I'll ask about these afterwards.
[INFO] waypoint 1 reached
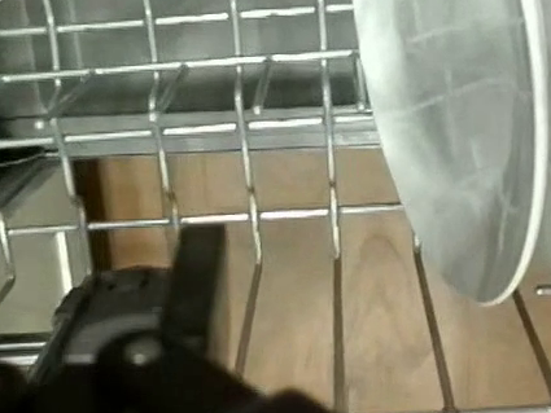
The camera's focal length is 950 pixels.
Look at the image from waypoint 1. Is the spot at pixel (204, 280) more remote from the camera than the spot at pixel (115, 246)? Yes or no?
No.
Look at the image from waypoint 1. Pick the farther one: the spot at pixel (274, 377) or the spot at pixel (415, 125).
The spot at pixel (274, 377).
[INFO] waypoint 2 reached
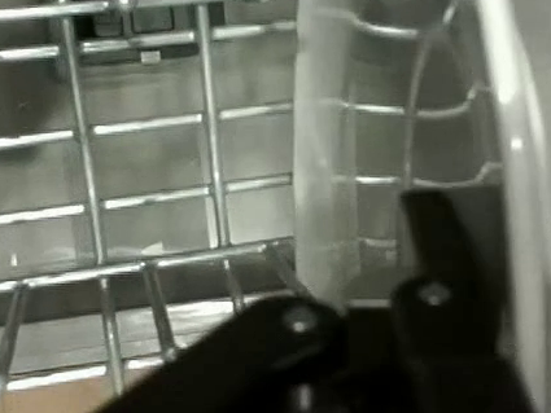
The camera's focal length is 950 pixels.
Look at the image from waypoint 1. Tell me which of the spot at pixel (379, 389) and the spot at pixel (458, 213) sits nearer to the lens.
The spot at pixel (458, 213).
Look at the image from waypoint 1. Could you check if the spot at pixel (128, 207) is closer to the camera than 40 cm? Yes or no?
No.
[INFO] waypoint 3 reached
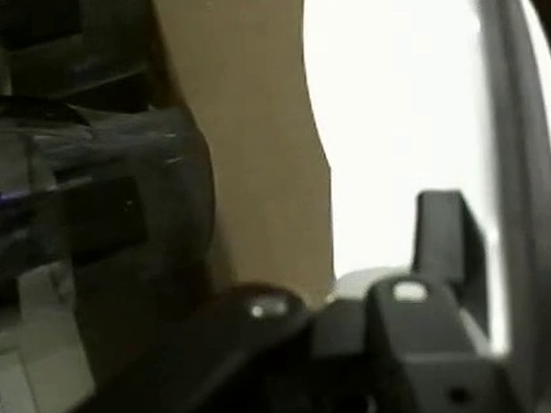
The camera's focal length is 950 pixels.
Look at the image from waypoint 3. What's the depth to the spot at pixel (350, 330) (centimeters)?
12.9 cm.
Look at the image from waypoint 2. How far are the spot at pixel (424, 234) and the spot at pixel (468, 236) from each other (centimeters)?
0.7 cm.
